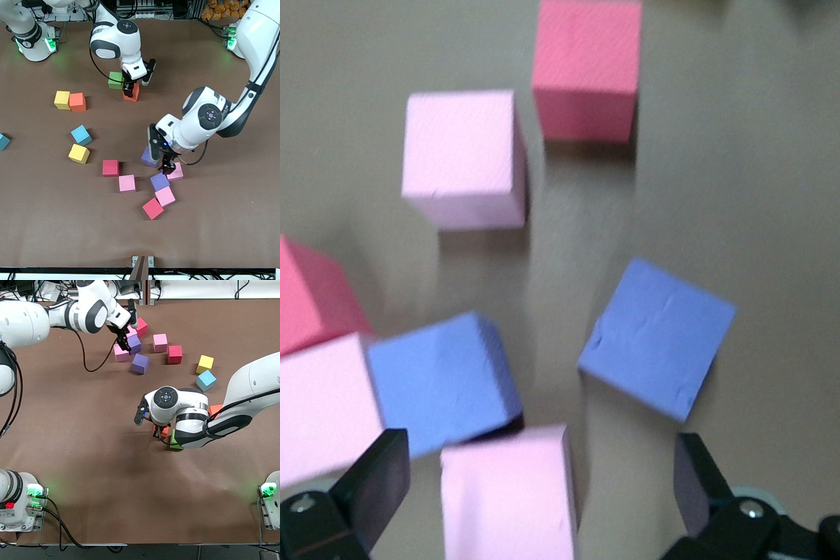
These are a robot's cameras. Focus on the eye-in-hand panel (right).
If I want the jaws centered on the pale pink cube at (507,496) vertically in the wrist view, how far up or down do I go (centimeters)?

The pale pink cube at (507,496) is 4.3 cm down.

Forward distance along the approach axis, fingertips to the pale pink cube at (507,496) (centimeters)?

About 4.7 cm.

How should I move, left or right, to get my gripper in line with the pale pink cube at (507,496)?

left

